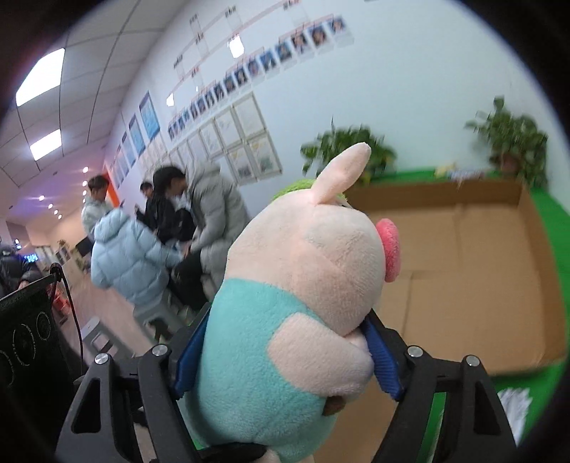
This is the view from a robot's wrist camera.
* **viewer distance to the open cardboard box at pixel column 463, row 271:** 10.7 inches
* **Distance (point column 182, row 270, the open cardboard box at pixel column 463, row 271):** 54.3 inches
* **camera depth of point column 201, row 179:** 45.5 inches
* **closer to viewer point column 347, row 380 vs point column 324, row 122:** Point column 347, row 380
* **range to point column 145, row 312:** 46.5 inches
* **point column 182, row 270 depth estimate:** 50.0 inches
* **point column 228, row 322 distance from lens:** 3.1 inches
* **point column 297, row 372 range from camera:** 2.6 inches
